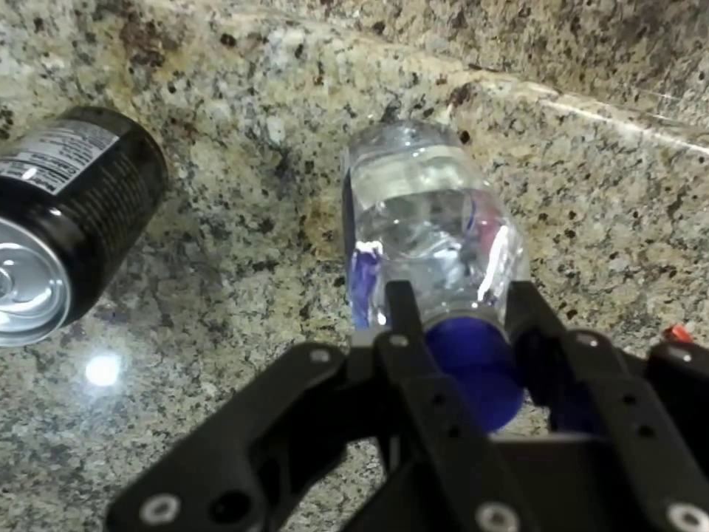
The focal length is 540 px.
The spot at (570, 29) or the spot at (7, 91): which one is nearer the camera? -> The spot at (7, 91)
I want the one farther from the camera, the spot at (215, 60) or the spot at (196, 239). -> The spot at (196, 239)
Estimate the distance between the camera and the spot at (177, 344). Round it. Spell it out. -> Thirty-six centimetres
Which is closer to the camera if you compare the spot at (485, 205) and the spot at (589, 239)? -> The spot at (485, 205)
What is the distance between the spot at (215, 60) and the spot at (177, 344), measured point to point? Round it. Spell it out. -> Eighteen centimetres
